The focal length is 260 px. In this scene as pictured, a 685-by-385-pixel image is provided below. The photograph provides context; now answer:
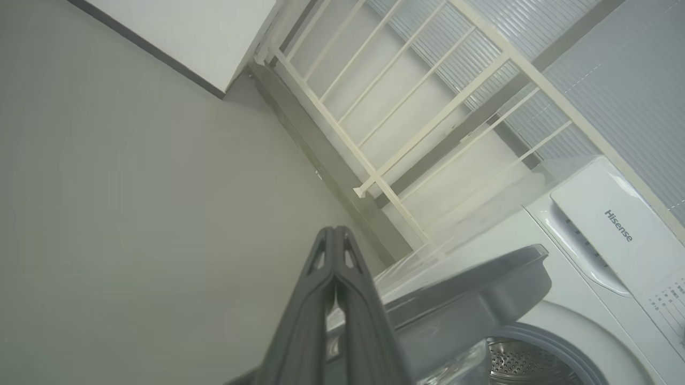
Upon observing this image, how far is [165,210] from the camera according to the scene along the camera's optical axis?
73.0 cm

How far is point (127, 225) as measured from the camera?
0.644 metres

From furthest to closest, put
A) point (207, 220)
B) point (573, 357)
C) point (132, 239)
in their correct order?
point (207, 220) > point (132, 239) > point (573, 357)

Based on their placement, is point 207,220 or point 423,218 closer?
point 207,220

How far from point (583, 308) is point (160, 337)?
76.8 cm

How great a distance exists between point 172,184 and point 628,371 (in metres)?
1.068

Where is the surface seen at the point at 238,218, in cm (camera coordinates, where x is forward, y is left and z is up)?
(88.2, 35.3, -10.7)

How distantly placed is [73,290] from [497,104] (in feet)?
4.471

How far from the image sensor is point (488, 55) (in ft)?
3.247

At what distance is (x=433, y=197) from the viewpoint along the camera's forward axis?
3.895ft

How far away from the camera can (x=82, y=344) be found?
18.05 inches

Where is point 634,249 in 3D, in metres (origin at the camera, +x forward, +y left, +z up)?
(0.314, -0.370, -0.078)

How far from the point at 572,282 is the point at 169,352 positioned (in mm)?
746

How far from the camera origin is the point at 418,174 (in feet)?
3.930

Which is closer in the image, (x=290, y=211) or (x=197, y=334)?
(x=197, y=334)

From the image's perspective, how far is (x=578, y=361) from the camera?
36.8cm

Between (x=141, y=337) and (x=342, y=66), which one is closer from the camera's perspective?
(x=141, y=337)

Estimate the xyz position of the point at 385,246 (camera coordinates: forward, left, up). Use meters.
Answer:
(1.142, -0.186, -0.257)

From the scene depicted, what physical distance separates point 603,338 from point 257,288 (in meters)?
0.749

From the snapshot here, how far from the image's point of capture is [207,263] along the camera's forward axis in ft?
2.348

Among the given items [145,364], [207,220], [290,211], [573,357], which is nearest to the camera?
[573,357]

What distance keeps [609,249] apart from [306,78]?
134.1 cm

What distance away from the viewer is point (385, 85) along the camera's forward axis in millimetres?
1193
